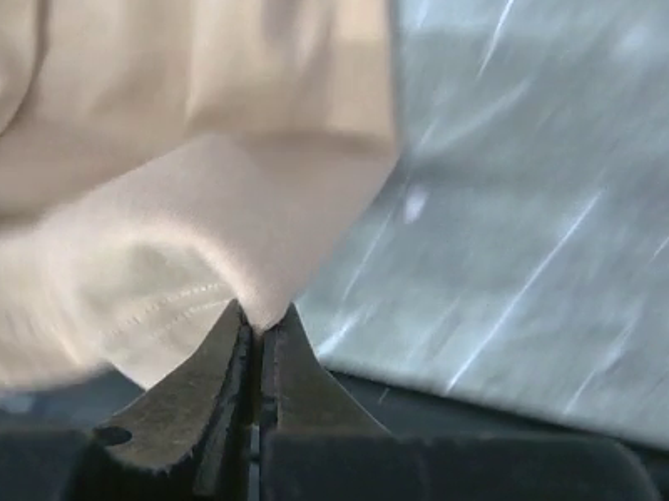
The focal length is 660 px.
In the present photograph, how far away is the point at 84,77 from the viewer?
23.1 cm

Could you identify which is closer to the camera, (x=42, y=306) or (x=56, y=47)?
(x=42, y=306)

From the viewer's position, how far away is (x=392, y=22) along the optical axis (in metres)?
0.20

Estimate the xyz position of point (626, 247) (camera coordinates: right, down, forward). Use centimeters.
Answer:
(8.9, -0.1, 20.8)

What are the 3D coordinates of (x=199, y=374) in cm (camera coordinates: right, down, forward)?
(-2.0, 1.9, 9.8)

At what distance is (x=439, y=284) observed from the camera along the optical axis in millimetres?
234

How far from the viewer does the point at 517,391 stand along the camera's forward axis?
24.4cm

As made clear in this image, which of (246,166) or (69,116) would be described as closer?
(246,166)

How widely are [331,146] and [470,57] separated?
0.05 meters

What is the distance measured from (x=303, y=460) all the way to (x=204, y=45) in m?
0.20

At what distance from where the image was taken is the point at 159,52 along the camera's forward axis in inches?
8.73

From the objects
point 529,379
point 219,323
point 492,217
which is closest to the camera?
point 219,323

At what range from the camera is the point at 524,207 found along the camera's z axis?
21.3 cm

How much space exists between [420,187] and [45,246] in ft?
0.39

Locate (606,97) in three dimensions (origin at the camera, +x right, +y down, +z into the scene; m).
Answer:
(0.077, -0.044, 0.191)

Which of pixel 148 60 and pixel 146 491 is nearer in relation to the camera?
pixel 146 491

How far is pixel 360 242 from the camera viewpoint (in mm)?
237

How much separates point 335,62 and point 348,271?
7.7 cm

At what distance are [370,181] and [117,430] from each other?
5.41 inches

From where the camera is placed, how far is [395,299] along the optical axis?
0.796 ft

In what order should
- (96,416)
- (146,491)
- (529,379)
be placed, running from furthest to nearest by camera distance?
1. (96,416)
2. (529,379)
3. (146,491)

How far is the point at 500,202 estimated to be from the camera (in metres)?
0.21

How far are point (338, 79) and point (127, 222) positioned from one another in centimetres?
8.5
